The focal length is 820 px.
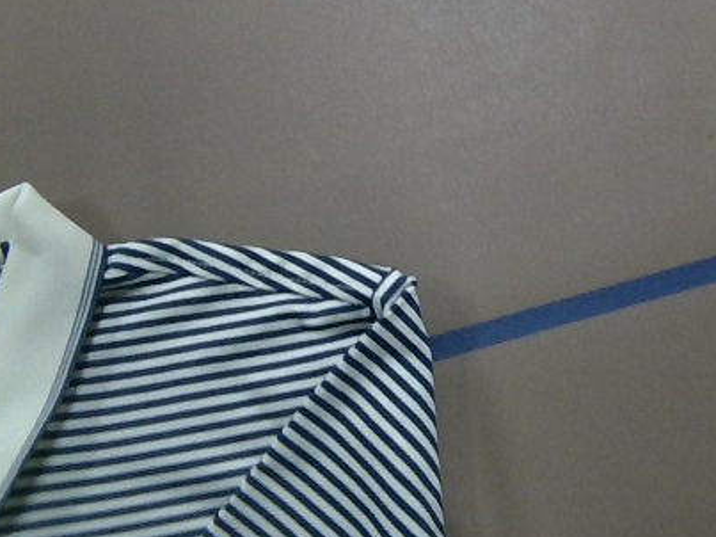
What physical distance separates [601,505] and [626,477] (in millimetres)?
14

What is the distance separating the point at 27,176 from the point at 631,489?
0.272m

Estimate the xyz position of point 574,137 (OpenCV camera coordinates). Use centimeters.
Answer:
(8.9, -5.4, 33.3)

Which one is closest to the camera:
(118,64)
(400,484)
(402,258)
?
(400,484)

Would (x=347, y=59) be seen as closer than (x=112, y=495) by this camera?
No

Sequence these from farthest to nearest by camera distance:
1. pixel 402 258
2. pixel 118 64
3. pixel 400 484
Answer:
pixel 118 64 → pixel 402 258 → pixel 400 484

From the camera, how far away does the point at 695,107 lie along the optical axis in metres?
0.330

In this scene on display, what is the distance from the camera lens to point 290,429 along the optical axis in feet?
1.009

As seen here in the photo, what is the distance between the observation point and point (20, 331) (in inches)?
12.95

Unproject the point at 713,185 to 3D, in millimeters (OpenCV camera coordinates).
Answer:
(143, -33, 323)

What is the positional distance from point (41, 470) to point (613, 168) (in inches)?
9.92

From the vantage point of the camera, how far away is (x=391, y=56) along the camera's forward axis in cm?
34.7

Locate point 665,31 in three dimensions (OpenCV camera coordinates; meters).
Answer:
(0.131, -0.101, 0.338)

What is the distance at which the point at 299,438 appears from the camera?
30.8 centimetres

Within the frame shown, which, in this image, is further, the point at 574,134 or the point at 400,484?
the point at 574,134

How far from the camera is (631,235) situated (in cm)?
32.2

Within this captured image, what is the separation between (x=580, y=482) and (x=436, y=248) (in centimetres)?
10.4

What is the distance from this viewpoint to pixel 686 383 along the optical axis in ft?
1.012

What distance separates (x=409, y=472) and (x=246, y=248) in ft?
0.350

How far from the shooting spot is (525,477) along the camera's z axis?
1.008 ft

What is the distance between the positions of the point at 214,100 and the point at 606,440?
210 millimetres

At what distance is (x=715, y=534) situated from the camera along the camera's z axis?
297 millimetres

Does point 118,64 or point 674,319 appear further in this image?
point 118,64
